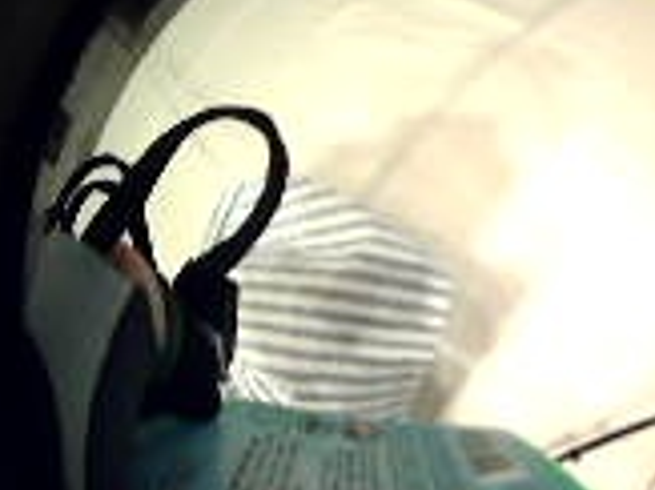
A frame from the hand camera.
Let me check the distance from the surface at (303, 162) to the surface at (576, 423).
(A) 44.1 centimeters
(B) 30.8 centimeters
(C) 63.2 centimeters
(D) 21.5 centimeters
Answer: (B)
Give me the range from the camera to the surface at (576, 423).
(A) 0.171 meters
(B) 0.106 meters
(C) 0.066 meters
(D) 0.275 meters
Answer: (A)
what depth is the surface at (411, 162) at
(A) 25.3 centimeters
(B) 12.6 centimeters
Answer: (A)
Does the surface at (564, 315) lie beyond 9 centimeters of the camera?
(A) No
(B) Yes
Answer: (B)
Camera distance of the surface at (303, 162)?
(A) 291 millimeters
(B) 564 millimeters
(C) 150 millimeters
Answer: (A)
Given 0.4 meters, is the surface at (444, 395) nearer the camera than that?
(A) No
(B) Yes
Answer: (B)
